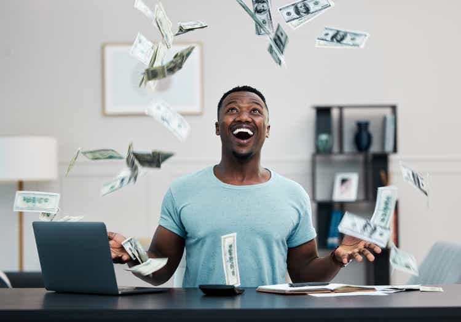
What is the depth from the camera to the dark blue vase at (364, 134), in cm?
530.1
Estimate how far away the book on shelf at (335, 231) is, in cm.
521.9
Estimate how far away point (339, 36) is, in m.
2.086
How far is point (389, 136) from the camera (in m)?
5.230
